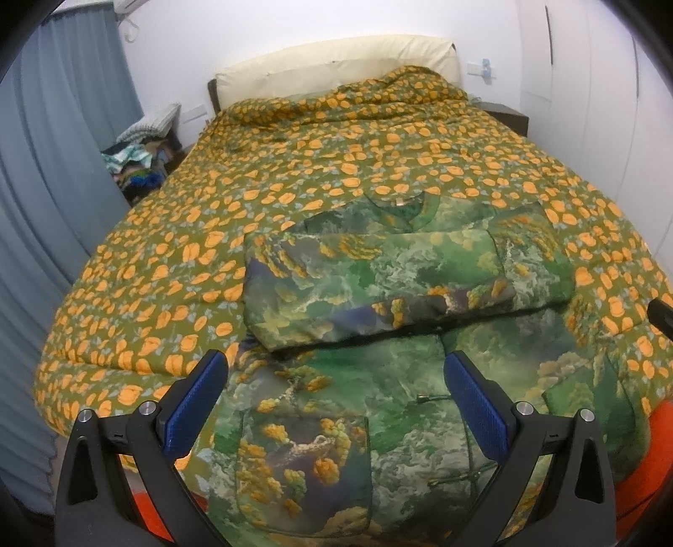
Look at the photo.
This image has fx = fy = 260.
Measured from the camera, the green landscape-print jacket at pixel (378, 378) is twenty-six centimetres away.
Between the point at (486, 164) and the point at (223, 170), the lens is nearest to the point at (486, 164).
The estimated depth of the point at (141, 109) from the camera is one hundred forty-three centimetres.
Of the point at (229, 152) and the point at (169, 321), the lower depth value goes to the point at (169, 321).
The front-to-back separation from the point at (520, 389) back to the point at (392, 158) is fifty-one centimetres.
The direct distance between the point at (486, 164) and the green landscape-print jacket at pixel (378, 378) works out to seventy-one centimetres.
